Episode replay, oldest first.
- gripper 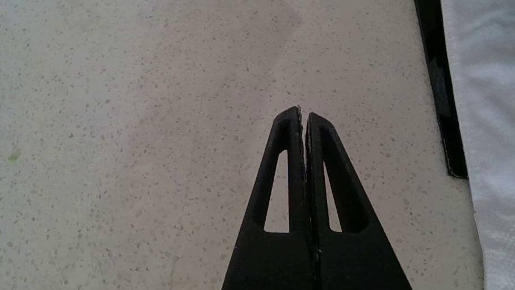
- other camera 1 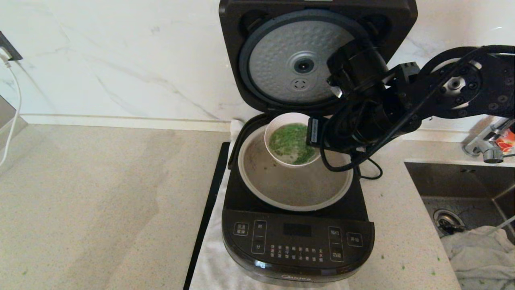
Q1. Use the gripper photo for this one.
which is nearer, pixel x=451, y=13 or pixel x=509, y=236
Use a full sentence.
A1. Of pixel x=451, y=13 and pixel x=509, y=236, nearest the camera position is pixel x=509, y=236.

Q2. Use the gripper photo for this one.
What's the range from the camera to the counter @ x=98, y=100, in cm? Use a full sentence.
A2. The distance between the lens and the counter @ x=98, y=100 is 25.5cm.

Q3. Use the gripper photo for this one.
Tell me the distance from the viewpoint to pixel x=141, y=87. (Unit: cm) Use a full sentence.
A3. Looking through the camera, pixel x=141, y=87 is about 25.8cm away.

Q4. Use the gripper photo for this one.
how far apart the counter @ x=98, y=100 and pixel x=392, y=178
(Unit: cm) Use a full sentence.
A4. A straight line from the counter @ x=98, y=100 to pixel x=392, y=178 would be 20.4cm long.

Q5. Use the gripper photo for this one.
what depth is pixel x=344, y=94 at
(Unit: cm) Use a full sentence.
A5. Measured from the camera, pixel x=344, y=94 is 25.5cm away.

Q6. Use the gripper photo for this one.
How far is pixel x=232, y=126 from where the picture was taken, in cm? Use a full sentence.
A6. From where the picture was taken, pixel x=232, y=126 is about 24.7cm away.

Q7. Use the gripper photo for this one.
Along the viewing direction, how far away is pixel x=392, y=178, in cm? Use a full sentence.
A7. The camera sees pixel x=392, y=178 at a depth of 23.3cm.

